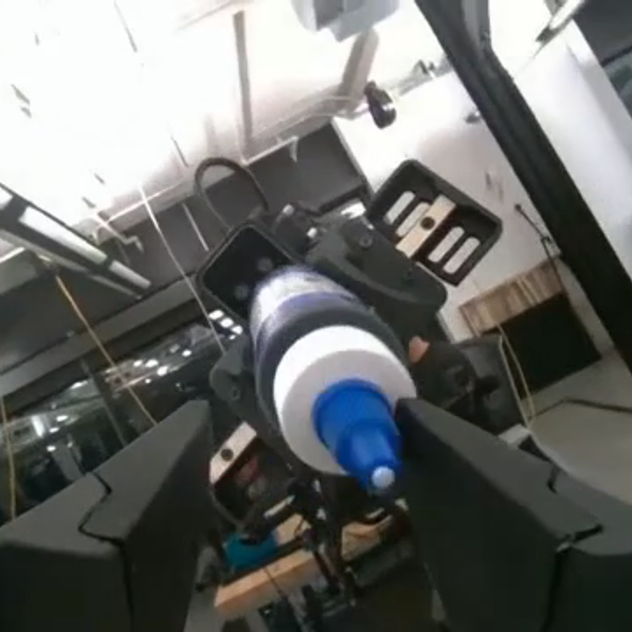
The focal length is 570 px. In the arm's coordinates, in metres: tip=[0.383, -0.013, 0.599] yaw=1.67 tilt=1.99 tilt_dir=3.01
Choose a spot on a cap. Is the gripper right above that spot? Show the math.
Cap: pixel (360, 430)
Going straight down, the gripper lands at: (310, 420)
Offset right in the picture ≈ 0.006 m
Offset up in the picture ≈ -0.014 m
Picture right, in the arm's axes = (cos(yaw), sin(yaw)) = (cos(1.67), sin(1.67)) = (-0.099, 0.995)
Picture up, in the arm's axes = (-sin(yaw), cos(yaw)) = (-0.995, -0.099)
Move = offset right × picture right + offset up × picture up = 0.006 × (-0.099, 0.995) + (-0.014) × (-0.995, -0.099) = (0.013, 0.007) m
New position = tip + move = (0.383, -0.013) + (0.013, 0.007) = (0.396, -0.006) m
Distance to move = √(0.013² + 0.007²) = 0.015 m
Lined up (within 0.02 m)? 0.015 < 0.02, so yes
